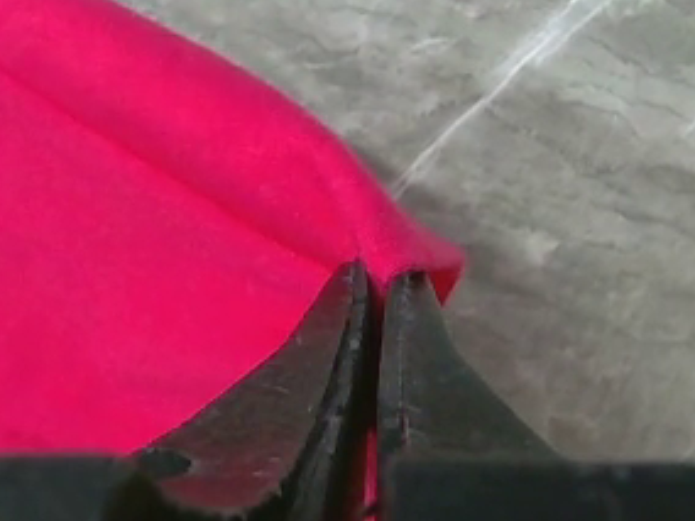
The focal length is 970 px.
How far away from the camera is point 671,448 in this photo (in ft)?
0.765

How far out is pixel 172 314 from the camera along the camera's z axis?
240mm

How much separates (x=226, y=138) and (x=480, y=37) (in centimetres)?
6.9

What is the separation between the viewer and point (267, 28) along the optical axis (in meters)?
0.245

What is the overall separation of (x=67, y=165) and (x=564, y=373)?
13.3 centimetres

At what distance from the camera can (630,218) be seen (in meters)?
0.235

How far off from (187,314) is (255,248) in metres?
0.024

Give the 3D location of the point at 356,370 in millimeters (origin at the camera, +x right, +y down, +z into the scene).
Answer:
(1, 12, 105)

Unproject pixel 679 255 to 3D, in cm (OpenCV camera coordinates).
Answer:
(8.2, -0.1, 23.4)

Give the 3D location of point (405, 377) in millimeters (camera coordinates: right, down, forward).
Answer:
(6, 12, 99)

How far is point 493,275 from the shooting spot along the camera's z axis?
238 millimetres

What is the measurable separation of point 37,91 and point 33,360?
0.219 ft

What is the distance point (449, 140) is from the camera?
240 mm

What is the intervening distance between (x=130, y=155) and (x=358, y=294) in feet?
0.415

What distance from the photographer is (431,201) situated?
0.240 meters

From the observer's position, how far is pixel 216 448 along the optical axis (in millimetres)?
82

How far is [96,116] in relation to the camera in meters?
0.238
